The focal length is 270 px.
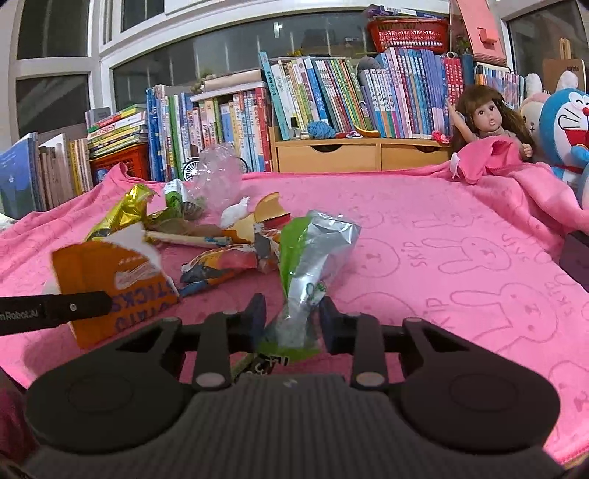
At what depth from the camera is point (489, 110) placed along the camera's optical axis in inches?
15.92

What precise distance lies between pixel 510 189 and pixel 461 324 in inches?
10.58

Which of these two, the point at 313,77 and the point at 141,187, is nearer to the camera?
the point at 141,187

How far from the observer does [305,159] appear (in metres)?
0.636

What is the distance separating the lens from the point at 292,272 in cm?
13.9

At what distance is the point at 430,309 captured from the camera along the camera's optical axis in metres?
0.190

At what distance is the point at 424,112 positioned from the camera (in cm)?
57.1

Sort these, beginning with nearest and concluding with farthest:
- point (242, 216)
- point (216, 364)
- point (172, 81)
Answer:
point (216, 364) < point (242, 216) < point (172, 81)

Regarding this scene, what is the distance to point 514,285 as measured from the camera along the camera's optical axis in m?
0.192

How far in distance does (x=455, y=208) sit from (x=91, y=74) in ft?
4.185

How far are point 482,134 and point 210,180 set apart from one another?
533 mm

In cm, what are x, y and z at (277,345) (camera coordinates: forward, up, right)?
(11.9, -5.2, -0.7)

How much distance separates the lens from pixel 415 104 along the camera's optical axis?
22.23 inches

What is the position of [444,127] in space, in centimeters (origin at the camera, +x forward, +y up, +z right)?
(57.6, 26.6, 38.5)

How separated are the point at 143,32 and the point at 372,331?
1.135 metres

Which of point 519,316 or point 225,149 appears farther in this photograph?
point 225,149

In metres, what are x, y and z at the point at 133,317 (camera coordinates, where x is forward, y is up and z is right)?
(0.185, -0.067, -0.125)

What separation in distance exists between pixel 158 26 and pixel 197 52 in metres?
0.195

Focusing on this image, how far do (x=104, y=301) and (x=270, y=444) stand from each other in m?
0.181

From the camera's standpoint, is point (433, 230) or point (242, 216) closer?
point (433, 230)

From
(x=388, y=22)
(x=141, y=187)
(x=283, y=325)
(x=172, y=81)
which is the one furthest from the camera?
(x=172, y=81)

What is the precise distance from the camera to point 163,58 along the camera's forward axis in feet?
2.737

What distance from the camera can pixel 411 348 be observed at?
0.233ft
